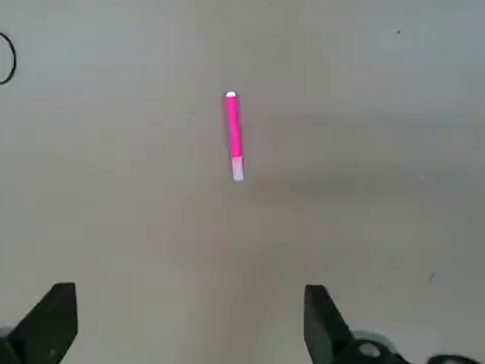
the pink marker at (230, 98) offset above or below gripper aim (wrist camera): Up by 0.09m
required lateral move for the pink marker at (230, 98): Right
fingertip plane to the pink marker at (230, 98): 0.43m
